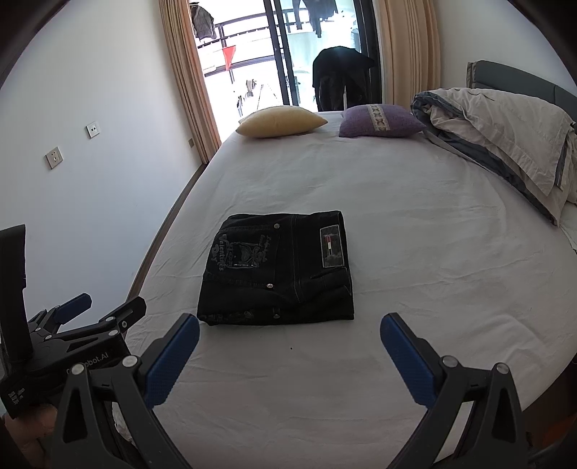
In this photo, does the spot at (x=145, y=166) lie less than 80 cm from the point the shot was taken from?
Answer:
no
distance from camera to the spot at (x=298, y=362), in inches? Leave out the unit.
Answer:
12.2
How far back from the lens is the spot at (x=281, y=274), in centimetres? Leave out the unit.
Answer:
38.9
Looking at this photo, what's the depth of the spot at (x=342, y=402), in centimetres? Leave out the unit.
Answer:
25.8
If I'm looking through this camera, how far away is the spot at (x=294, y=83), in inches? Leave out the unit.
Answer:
83.3
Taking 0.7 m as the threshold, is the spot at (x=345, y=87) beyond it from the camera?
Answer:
yes
